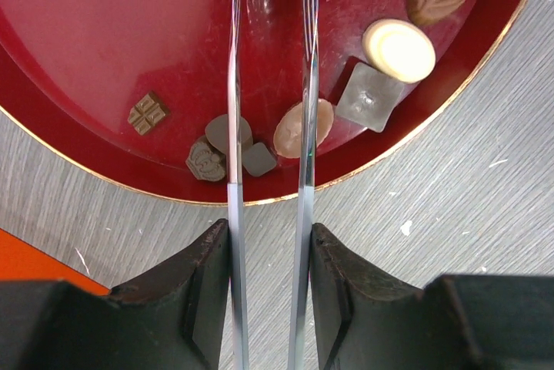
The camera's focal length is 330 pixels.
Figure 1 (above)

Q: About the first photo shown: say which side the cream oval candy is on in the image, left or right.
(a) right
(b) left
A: (a)
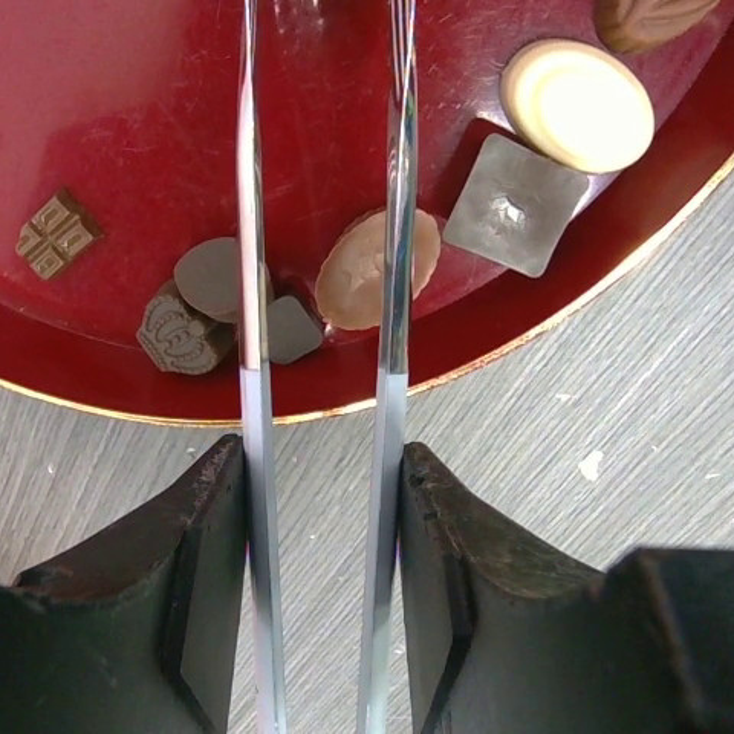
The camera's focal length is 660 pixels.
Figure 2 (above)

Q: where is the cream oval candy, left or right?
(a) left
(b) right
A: (b)
